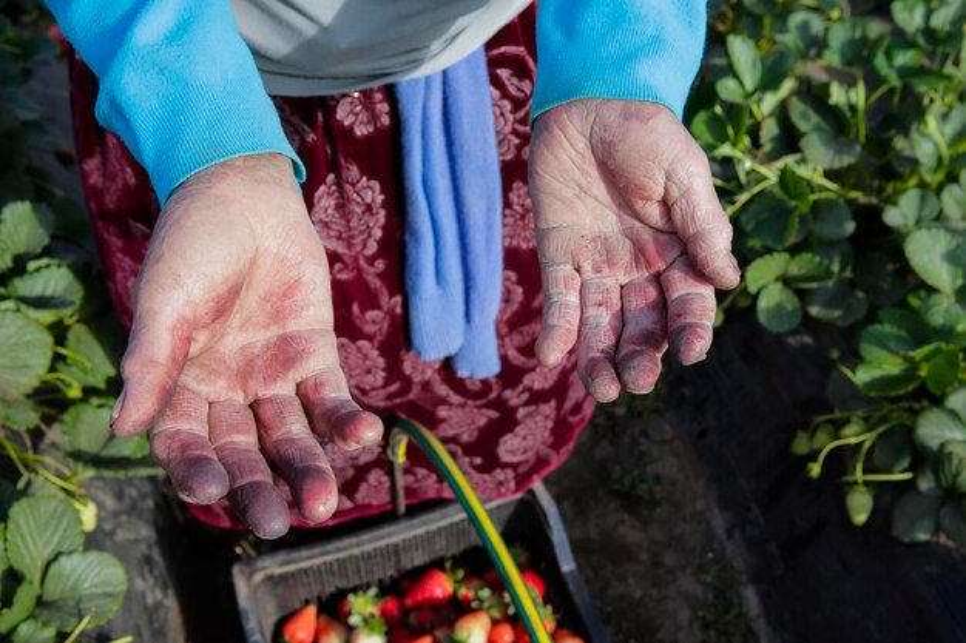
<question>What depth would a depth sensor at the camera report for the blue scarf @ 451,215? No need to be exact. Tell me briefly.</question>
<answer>It's 46 in away.</answer>
